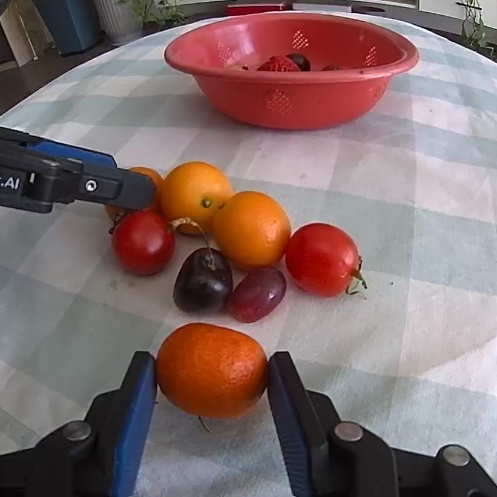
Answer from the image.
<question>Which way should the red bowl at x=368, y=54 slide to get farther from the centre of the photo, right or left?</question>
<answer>Right</answer>
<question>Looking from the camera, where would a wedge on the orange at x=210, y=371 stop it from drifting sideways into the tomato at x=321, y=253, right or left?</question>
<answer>Right</answer>
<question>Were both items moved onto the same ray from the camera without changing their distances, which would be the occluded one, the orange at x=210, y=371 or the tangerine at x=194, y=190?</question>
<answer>The tangerine</answer>
